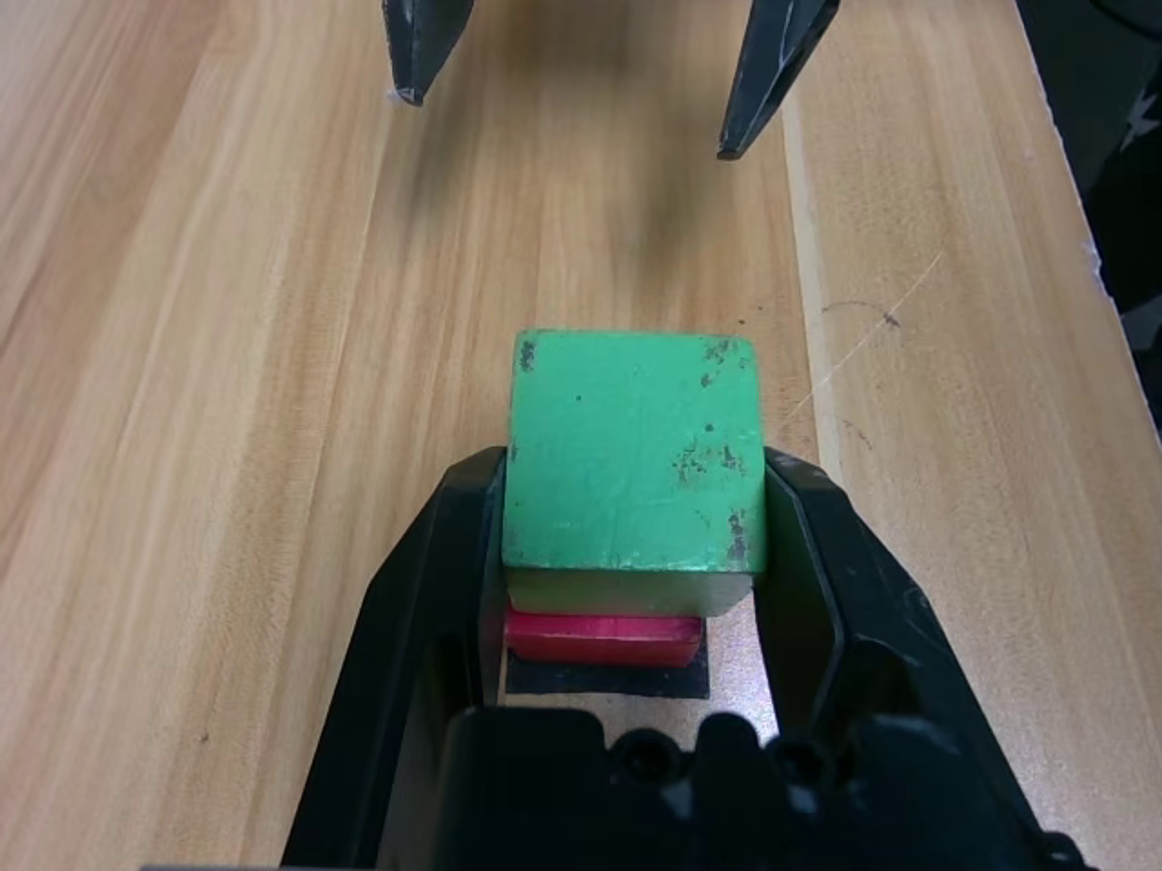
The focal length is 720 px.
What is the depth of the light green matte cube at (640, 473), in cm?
11.0
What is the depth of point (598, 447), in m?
0.112
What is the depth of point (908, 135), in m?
0.244
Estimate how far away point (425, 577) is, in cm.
8.7
